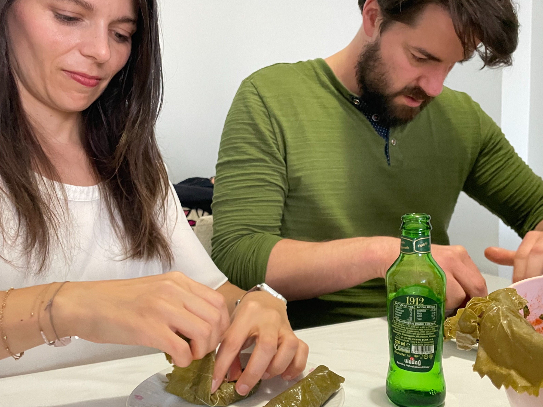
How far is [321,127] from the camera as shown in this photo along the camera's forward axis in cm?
151

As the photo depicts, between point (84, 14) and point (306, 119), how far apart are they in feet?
2.06

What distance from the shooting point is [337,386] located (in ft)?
2.43

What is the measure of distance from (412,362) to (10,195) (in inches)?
31.9

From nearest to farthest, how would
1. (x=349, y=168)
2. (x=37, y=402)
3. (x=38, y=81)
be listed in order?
(x=37, y=402)
(x=38, y=81)
(x=349, y=168)

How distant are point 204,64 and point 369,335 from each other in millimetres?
2199

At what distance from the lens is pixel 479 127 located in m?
1.70

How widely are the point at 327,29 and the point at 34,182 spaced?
2.35m

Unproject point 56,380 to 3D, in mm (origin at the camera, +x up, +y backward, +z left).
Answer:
(-267, -856, 325)

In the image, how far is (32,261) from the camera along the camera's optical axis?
1128 millimetres

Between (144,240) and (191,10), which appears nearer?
(144,240)

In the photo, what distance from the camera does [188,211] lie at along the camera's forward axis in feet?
7.89

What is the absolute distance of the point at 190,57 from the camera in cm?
290

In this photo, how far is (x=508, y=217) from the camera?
1.77 metres

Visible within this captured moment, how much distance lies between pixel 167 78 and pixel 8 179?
74.1 inches

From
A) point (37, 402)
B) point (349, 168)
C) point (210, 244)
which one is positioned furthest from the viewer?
point (210, 244)

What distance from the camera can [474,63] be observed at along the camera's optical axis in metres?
3.22

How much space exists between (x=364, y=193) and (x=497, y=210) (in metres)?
0.55

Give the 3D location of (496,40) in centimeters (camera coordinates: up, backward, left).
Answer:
(35, -123, -49)

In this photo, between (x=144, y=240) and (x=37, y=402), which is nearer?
(x=37, y=402)

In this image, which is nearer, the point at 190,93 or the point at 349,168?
the point at 349,168

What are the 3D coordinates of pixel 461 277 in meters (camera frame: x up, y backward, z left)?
(-0.13, -1.01, -0.34)

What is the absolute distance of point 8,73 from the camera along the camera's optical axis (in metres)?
1.13
